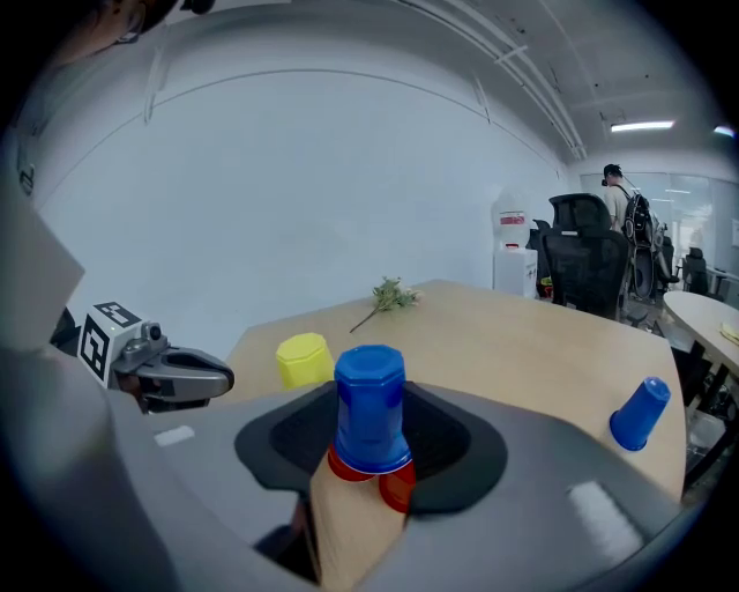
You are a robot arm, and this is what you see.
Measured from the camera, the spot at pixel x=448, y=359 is 33 centimeters away.
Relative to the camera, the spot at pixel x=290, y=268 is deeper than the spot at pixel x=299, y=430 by 70 centimeters.
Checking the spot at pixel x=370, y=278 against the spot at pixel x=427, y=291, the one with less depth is the spot at pixel x=427, y=291.
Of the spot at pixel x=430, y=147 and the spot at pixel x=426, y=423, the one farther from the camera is the spot at pixel x=430, y=147.
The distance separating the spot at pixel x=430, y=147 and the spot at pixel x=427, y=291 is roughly 95 centimeters.
